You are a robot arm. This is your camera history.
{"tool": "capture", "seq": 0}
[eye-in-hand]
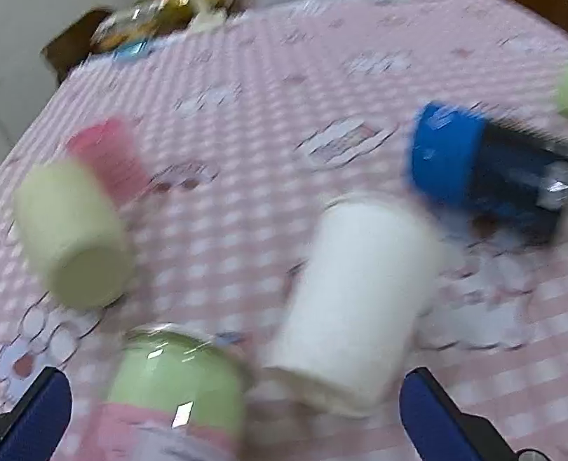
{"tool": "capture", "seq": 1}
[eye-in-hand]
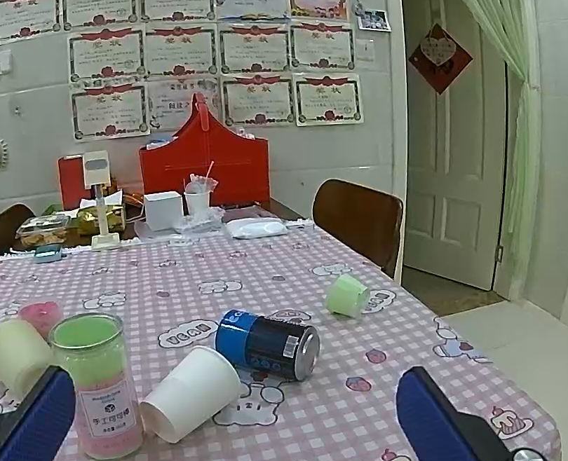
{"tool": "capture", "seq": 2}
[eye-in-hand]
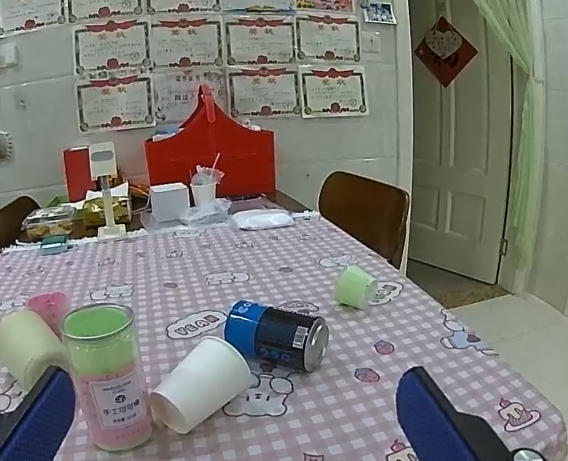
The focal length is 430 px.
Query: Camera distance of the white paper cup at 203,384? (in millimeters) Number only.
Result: 386
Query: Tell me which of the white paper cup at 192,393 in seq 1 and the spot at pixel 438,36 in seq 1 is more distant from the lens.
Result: spot at pixel 438,36 in seq 1
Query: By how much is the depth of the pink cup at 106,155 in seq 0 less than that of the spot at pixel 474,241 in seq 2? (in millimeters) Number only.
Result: 2129
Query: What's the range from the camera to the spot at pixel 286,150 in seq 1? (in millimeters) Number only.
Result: 1632
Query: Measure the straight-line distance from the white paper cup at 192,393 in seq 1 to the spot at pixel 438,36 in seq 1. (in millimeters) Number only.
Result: 2524
